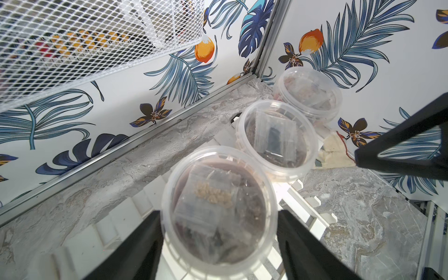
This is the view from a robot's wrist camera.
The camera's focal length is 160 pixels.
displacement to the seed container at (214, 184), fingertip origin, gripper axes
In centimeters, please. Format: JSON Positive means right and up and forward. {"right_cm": -0.5, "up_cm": 1.2, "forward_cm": 1.5}
